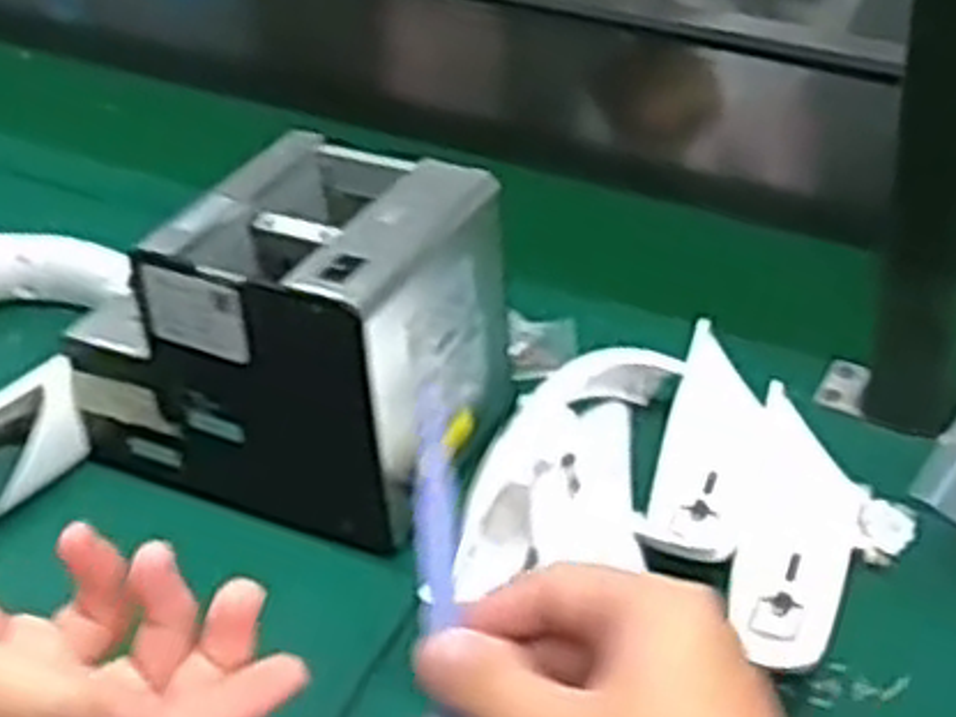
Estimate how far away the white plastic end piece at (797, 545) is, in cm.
63.2
